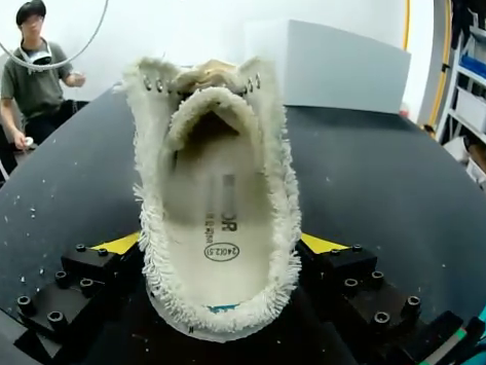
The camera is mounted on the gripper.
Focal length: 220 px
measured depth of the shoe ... 135 millimetres.
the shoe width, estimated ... 72 millimetres.
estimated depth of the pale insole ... 118 millimetres.
